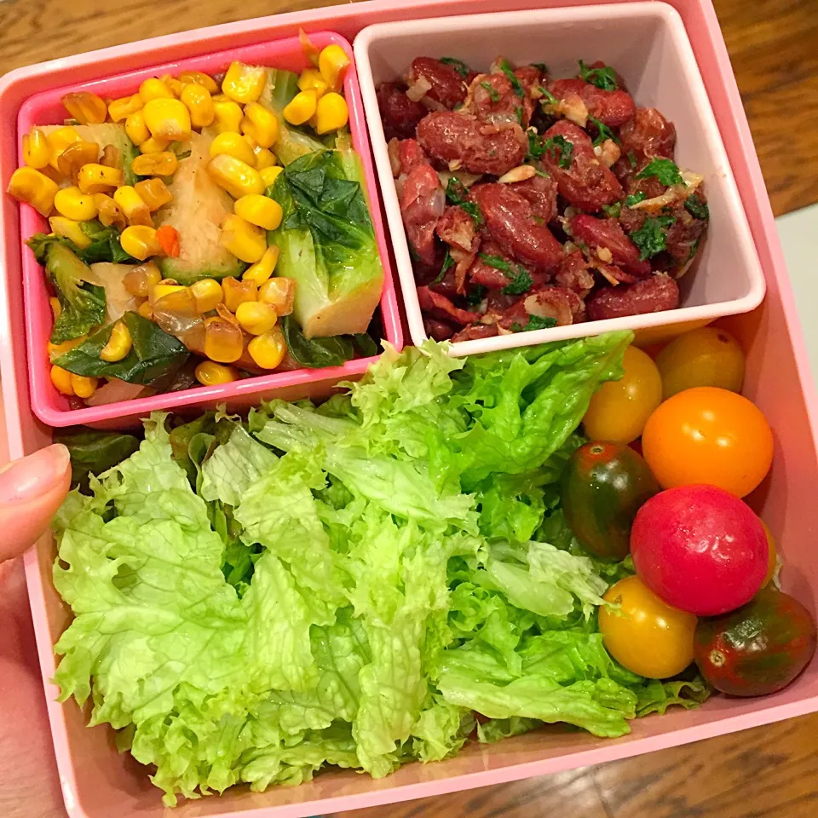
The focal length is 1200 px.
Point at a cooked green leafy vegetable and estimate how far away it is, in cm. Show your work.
Pixel: (327, 243)
Endpoints: (317, 152), (339, 333)
Span in pixels = √((339 - 317)² + (333 - 152)²) = 182 px
Real span ≈ 3.9 cm
Distance from the camera = focal length × real span / span in pixels = 1200 × 3.9 / 182 = 25.7 cm
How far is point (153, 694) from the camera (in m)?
0.248
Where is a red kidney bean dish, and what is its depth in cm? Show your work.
Pixel: (536, 198)
Endpoints: (385, 134), (692, 262)
Span in pixels = √((692 - 385)² + (262 - 134)²) = 333 px
Real span ≈ 7.5 cm
Distance from the camera = focal length × real span / span in pixels = 1200 × 7.5 / 333 = 27.0 cm
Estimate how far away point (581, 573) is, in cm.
26.4
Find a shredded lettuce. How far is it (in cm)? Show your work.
Pixel: (350, 578)
Endpoints: (59, 645), (565, 527)
Span in pixels = √((565 - 59)² + (645 - 527)²) = 520 px
Real span ≈ 11.1 cm
Distance from the camera = focal length × real span / span in pixels = 1200 × 11.1 / 520 = 25.6 cm
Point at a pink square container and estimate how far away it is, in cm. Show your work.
Pixel: (194, 396)
Endpoints: (112, 423), (276, 42)
Span in pixels = √((276 - 112)² + (423 - 42)²) = 415 px
Real span ≈ 9.0 cm
Distance from the camera = focal length × real span / span in pixels = 1200 × 9.0 / 415 = 26.0 cm
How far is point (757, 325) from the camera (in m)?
0.273
